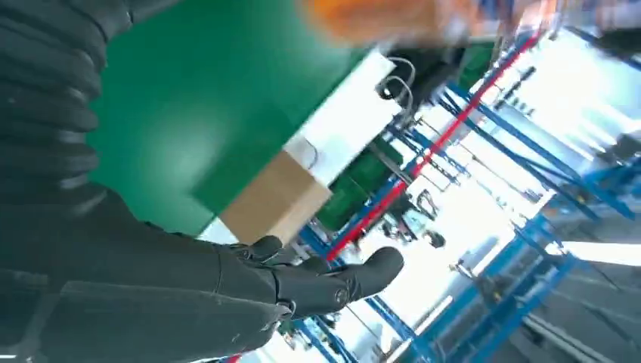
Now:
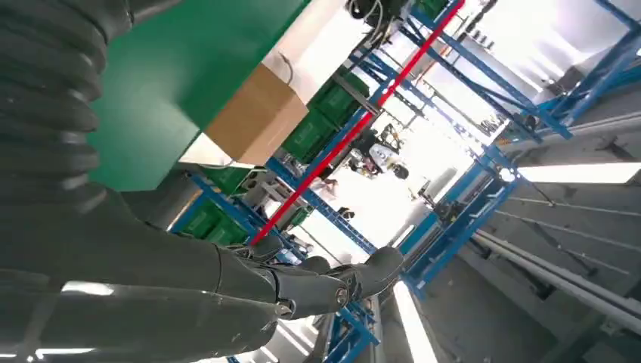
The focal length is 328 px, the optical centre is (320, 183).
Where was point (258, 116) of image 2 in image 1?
[275, 203]
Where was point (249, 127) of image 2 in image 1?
[266, 214]
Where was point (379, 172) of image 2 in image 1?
[414, 238]
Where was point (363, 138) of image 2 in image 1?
[397, 204]
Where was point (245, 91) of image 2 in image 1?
[264, 176]
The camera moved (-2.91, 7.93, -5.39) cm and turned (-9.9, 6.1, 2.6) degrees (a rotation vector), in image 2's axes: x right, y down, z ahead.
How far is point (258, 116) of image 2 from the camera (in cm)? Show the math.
Match in image 1: (275, 203)
Lens distortion: small
With the camera's turn undone = (275, 203) rotated by (9.9, -6.1, -2.6) degrees = (238, 149)
Shift in y = 149 − 116 = 33 px
Pixels from centre = 149 − 183 = -34 px
Depth = (focal length × move down − pixels from centre × move ahead) ÷ shift = (328 × 7.93 − (-34) × (-5.39)) ÷ 33 = (2601.04 − 183.26) ÷ 33 = 2417.78 ÷ 33 = 73.3 cm
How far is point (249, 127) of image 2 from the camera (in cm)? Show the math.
Match in image 1: (266, 214)
Lens distortion: small
With the camera's turn undone = (266, 214) rotated by (9.9, -6.1, -2.6) degrees = (230, 160)
Shift in y = 160 − 127 = 33 px
Pixels from centre = 160 − 183 = -23 px
Depth = (focal length × move down − pixels from centre × move ahead) ÷ shift = (328 × 7.93 − (-23) × (-5.39)) ÷ 33 = (2601.04 − 123.97) ÷ 33 = 2477.07 ÷ 33 = 75.1 cm
